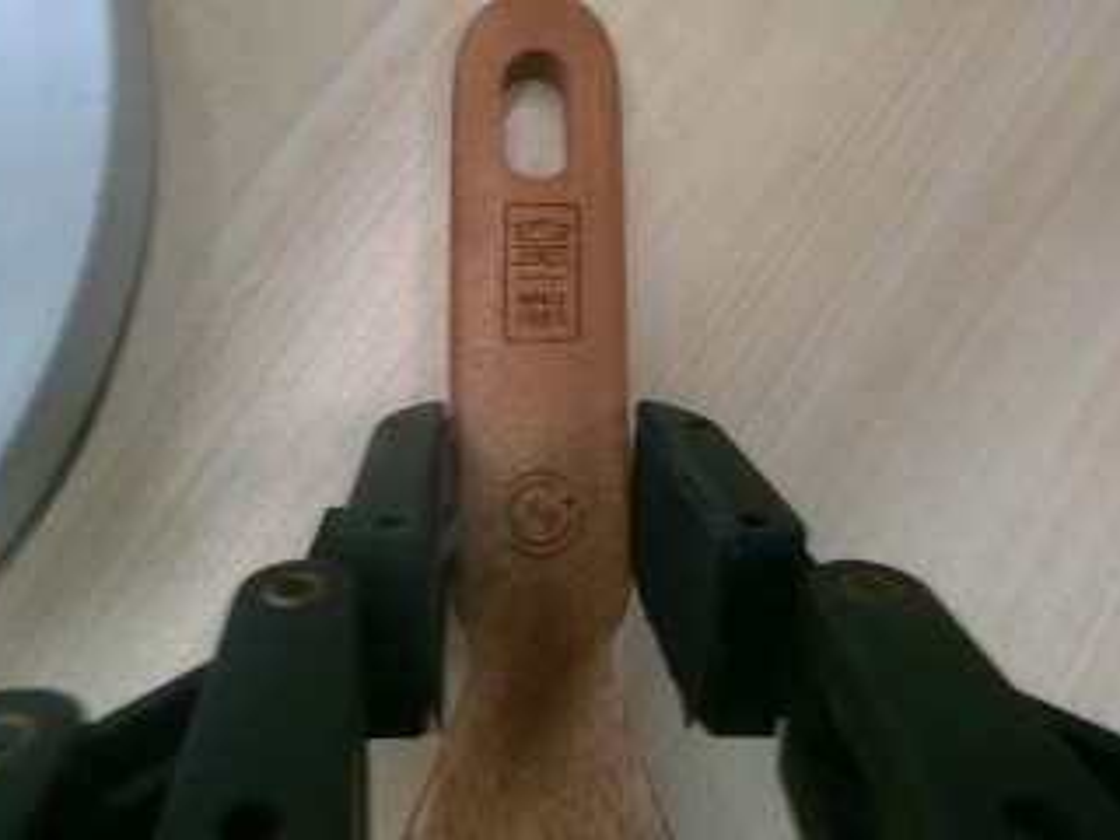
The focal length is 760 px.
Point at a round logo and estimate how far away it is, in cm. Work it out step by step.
Position in the image: (544, 509)
Edges: (546, 470), (546, 554)
Apparent span = 554 − 470 = 84 px
Actual span ≈ 1.0 cm
Distance = focal length × actual span ÷ apparent span = 760 × 1.0 ÷ 84 = 9.0 cm
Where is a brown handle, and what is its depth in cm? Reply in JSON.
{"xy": [537, 771], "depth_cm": 8.5}
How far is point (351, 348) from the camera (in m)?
0.115
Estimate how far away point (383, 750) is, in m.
0.097
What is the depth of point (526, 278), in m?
0.095
